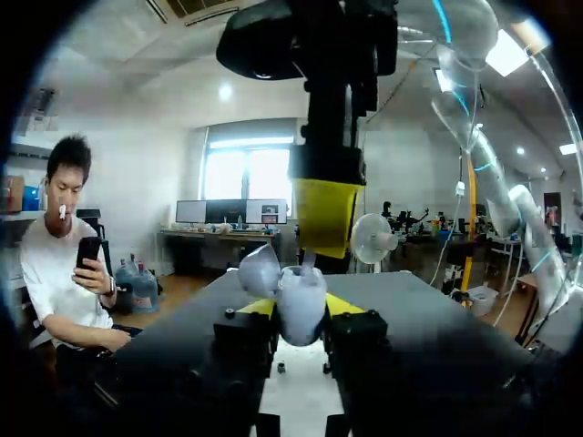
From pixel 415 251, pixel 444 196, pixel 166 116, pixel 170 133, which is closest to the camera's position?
pixel 415 251

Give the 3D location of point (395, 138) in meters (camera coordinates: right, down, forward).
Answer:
(1.551, -1.359, 2.620)

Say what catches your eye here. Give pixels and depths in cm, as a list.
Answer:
- pale lavender earbud case [302, 309]: 9.3 cm

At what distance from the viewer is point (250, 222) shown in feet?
8.181

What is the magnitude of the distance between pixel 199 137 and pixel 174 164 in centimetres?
71.3

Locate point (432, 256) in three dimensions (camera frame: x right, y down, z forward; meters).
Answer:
(1.081, 0.276, 1.283)

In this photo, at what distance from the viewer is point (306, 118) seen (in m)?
2.784

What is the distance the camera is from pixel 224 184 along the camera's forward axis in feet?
9.765

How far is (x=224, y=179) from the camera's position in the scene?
297.4 centimetres

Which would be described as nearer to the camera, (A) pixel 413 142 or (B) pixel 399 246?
(B) pixel 399 246

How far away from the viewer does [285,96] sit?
221.9 centimetres

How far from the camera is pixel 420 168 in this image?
2.593 meters

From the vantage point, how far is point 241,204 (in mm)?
2504

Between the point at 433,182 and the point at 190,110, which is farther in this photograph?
the point at 433,182

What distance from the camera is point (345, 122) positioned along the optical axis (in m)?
0.061

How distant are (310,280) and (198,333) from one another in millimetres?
298

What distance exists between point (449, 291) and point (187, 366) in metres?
1.758

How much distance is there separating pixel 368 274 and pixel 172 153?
318.9 centimetres
